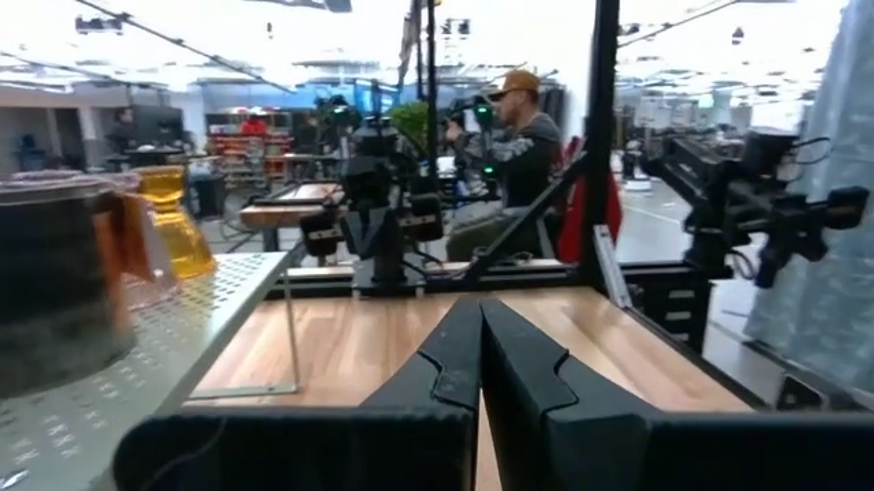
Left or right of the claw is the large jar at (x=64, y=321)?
The answer is left.
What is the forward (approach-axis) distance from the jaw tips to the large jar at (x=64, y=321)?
Roughly 3.3 in.
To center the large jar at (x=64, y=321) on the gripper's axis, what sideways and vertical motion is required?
Shift 7.3 in to the left and 1.8 in down.
